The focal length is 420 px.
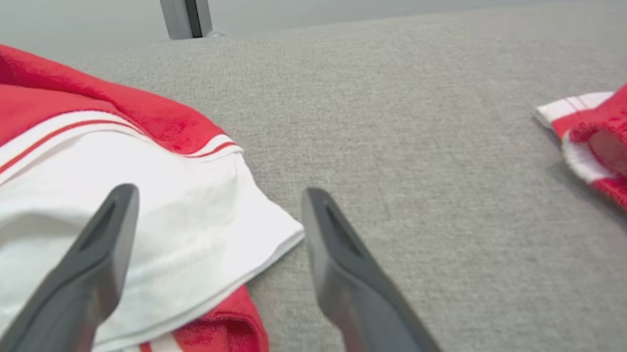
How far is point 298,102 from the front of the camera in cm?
23.7

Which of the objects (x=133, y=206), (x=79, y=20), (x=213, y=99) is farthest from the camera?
(x=79, y=20)

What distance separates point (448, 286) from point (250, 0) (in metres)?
0.566

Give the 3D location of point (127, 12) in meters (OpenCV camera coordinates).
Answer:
(-0.281, -0.254, 0.590)

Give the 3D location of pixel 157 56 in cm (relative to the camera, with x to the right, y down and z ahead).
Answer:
(-12.0, -9.3, 30.4)

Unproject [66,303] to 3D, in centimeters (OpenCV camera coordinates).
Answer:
(-4.2, 2.2, 6.4)

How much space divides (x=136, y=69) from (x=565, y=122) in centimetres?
25.7

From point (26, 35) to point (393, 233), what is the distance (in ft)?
2.261

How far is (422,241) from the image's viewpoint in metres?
0.164

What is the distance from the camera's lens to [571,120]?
0.203 meters

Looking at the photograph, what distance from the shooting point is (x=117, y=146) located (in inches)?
5.48

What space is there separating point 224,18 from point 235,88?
42.5 centimetres

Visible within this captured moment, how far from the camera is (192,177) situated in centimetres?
13.7

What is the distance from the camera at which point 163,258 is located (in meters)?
0.119

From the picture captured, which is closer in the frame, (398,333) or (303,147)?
(398,333)

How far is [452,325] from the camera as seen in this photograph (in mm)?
140

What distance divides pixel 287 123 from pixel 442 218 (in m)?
0.091

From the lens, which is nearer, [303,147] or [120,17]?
[303,147]

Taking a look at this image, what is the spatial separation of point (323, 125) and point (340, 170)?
3.6 cm

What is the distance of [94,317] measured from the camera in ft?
0.233

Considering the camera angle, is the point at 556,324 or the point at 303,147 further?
the point at 303,147

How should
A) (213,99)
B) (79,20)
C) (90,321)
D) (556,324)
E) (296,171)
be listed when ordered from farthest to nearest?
(79,20)
(213,99)
(296,171)
(556,324)
(90,321)

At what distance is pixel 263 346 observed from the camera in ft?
0.400
